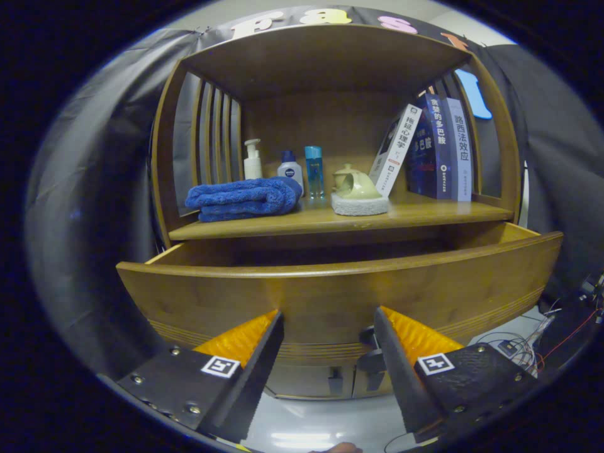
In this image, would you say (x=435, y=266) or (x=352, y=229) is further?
(x=352, y=229)

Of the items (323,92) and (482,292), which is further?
(323,92)

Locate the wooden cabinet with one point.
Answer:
(333, 63)

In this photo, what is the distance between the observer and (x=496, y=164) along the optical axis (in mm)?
478

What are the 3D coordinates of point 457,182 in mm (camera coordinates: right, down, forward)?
(284, -99, 295)

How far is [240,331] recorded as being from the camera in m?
0.108

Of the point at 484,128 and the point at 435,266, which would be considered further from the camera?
the point at 484,128

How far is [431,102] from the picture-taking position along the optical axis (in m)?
0.280

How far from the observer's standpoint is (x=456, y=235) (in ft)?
1.103

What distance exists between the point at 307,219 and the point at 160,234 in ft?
2.201

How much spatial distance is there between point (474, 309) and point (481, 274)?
44mm

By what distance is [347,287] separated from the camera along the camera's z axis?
133 millimetres

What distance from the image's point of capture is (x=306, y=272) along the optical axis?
137 mm

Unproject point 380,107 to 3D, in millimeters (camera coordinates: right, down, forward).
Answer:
(212, -406, 479)

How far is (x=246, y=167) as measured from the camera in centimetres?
49.1

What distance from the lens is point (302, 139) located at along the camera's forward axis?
0.534m

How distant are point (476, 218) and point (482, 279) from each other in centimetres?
13.8

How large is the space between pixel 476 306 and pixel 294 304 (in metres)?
0.166
